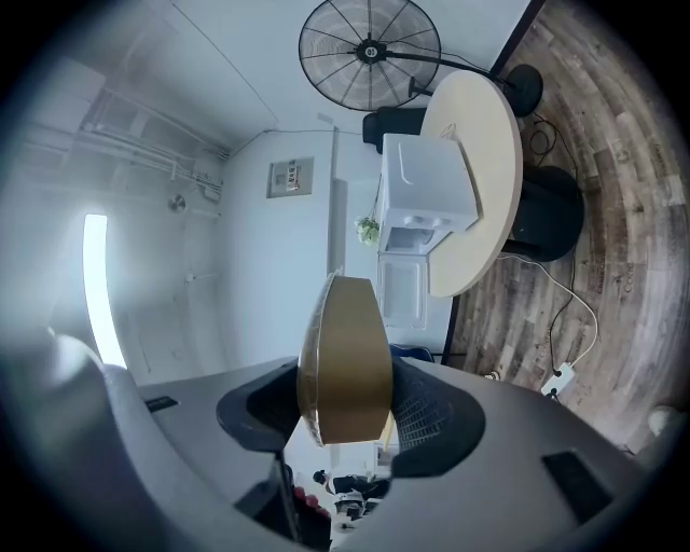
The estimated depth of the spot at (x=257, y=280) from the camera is 1.8 m.
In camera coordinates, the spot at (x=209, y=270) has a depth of 1.7 m.
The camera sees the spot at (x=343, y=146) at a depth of 1.5 m.
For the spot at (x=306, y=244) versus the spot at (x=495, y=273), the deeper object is the spot at (x=306, y=244).
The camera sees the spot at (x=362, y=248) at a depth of 1.7 m.
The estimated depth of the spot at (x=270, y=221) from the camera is 1.7 m.
